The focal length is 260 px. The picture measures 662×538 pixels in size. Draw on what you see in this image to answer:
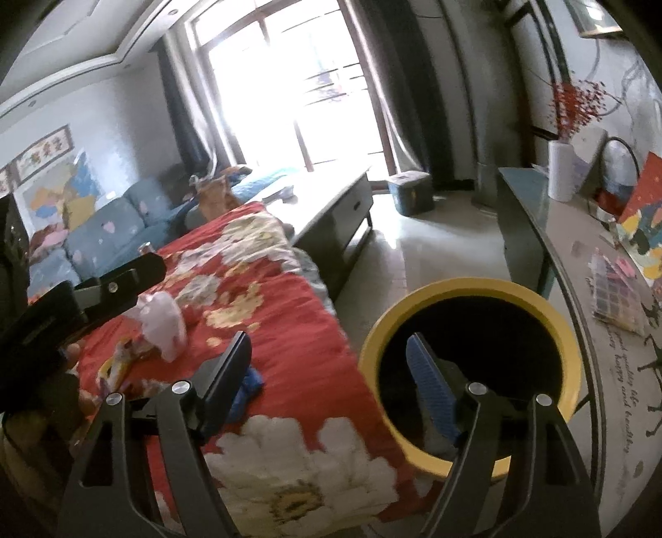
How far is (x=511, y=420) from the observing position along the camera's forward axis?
0.178ft

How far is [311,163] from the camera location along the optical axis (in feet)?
7.59

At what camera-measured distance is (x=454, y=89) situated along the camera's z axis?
1.27 metres

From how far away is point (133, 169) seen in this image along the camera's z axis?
7.296 ft

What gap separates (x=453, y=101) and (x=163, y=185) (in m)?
3.03

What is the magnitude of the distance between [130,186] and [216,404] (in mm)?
3232

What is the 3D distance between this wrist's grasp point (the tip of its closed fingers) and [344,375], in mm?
82

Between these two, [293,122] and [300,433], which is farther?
[293,122]

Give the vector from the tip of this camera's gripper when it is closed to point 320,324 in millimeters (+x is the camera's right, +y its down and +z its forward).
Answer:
(-10, 17, 123)

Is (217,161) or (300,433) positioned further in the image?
(217,161)

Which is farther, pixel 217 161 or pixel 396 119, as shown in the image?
pixel 217 161

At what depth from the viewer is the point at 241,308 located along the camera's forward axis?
317 millimetres

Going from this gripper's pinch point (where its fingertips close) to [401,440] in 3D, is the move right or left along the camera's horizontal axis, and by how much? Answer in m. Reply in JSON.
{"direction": "right", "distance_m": 0.065}

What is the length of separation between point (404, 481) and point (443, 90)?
1994 millimetres

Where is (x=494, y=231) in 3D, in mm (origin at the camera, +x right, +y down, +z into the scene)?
(951, -231, 1223)

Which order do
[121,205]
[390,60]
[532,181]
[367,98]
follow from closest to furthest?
[532,181] < [390,60] < [367,98] < [121,205]

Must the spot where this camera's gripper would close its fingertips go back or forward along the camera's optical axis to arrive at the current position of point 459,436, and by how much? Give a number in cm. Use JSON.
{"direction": "back", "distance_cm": 7.2}

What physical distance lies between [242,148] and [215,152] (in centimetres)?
31.0

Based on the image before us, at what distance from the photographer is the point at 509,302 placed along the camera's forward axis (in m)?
0.28

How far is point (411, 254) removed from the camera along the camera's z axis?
4.254ft

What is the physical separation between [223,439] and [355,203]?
1246 millimetres

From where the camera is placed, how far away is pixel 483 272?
1017 mm

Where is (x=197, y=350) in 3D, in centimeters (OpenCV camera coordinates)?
(-15.5, 9.4, 26.2)

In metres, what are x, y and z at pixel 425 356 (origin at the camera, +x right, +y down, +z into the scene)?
(0.039, 0.034, 0.092)

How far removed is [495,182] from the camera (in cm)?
130.1

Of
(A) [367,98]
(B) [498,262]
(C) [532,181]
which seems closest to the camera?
(C) [532,181]

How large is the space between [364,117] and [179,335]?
7.355 feet
